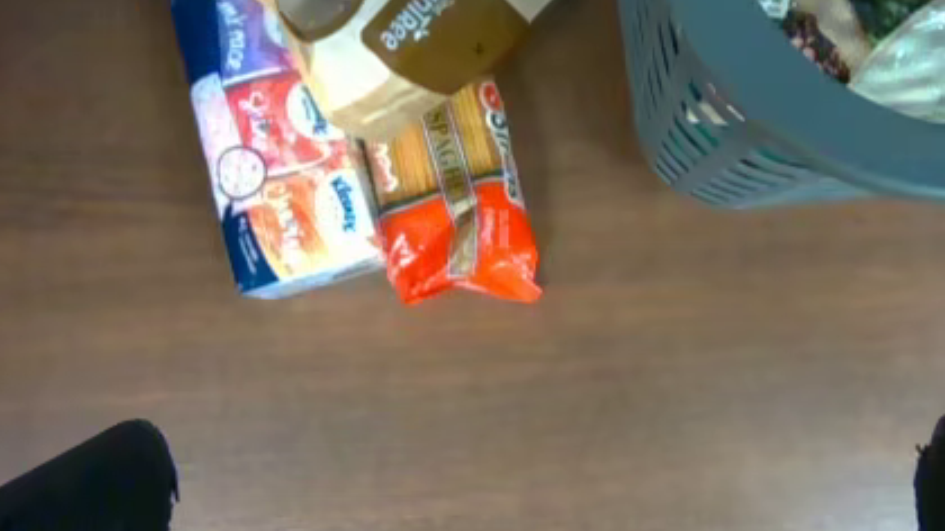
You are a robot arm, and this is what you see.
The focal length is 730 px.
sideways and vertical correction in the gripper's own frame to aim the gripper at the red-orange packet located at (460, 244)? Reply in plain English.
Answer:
Move 58 mm to the left and 116 mm down.
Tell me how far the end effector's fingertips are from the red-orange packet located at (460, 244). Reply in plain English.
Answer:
293 mm in a straight line.
